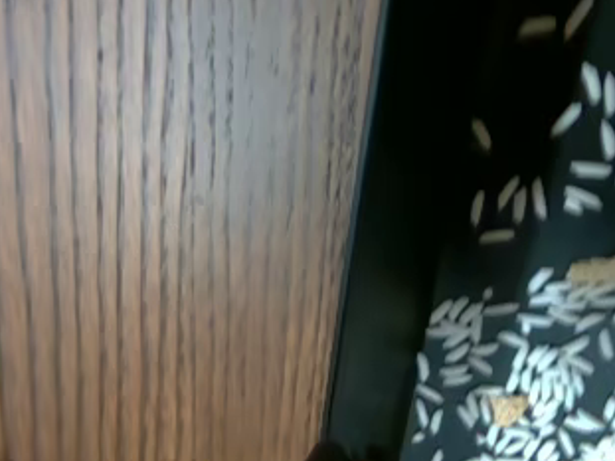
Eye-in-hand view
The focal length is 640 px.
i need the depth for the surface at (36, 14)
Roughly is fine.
15 centimetres
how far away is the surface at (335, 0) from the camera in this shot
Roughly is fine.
12 centimetres
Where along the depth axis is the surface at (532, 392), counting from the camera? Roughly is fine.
14 centimetres
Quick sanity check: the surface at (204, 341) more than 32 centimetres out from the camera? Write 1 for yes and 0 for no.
0
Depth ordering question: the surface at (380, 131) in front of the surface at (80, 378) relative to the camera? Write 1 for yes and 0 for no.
1
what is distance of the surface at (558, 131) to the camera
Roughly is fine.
12 centimetres
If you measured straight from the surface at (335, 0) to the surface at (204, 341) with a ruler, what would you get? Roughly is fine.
9 centimetres
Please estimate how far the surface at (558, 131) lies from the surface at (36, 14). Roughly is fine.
12 centimetres
